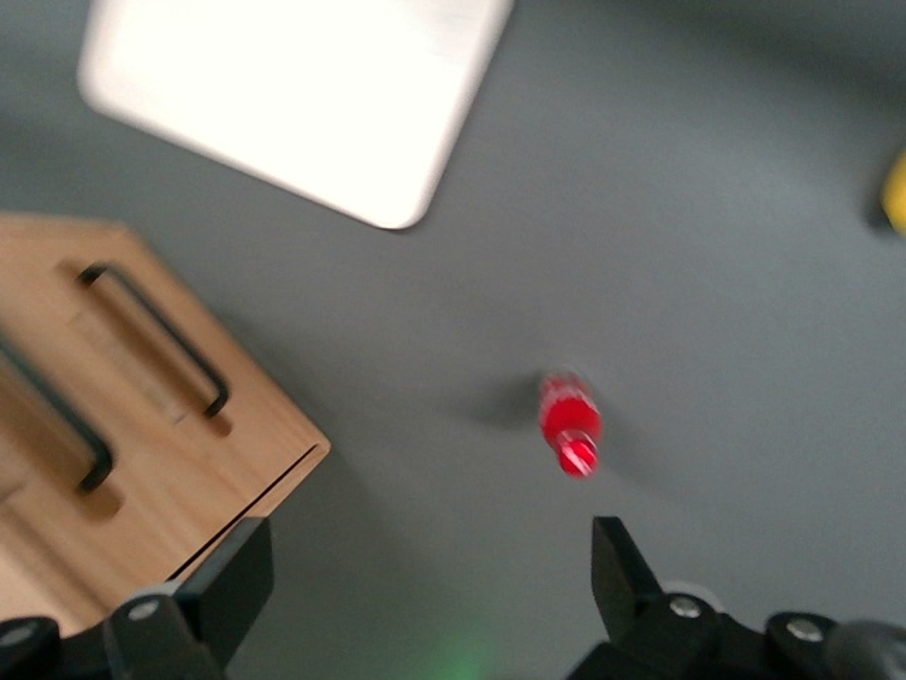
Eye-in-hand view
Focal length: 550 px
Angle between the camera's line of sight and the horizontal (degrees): 77
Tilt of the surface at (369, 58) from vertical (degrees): 90
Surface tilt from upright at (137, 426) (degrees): 0
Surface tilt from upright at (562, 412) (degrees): 11
